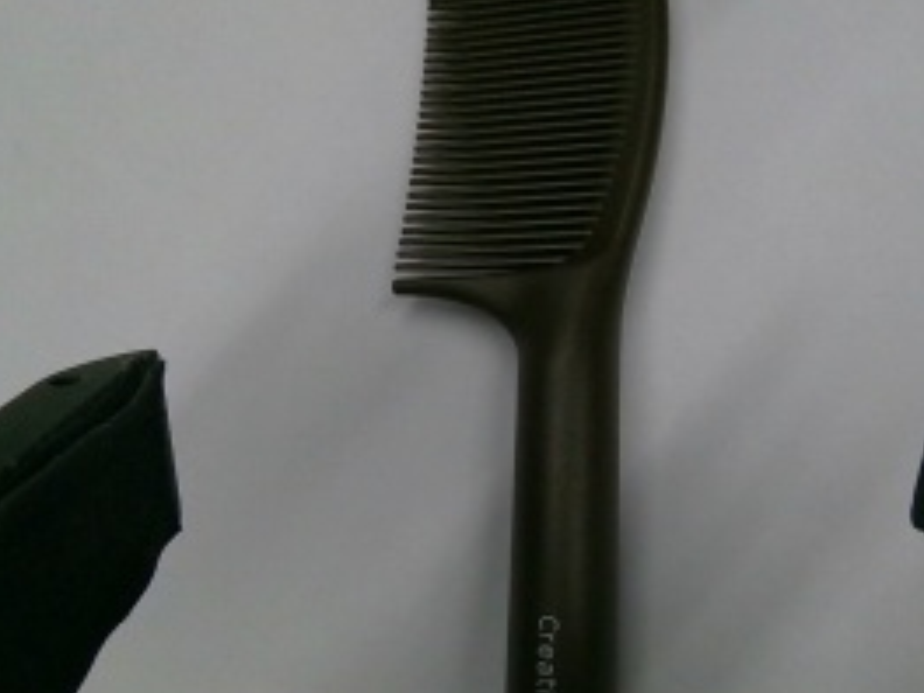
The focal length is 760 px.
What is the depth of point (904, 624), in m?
0.132
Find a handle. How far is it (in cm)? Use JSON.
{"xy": [561, 593], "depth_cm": 12.5}
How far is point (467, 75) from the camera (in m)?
0.159
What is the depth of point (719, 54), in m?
0.157
